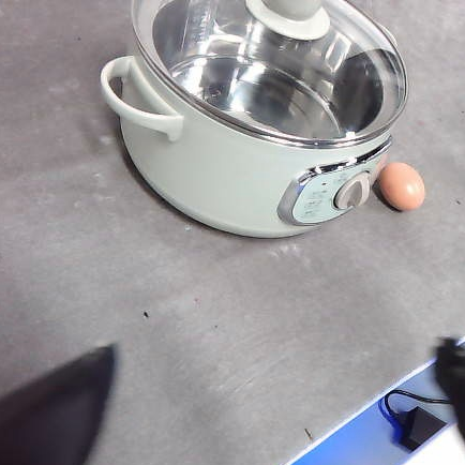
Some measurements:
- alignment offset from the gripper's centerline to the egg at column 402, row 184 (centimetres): right 13.3 / down 3.8
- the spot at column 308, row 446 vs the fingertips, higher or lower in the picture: lower
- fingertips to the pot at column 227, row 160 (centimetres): 25.8
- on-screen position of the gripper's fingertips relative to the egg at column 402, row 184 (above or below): below
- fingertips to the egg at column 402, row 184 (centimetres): 42.4
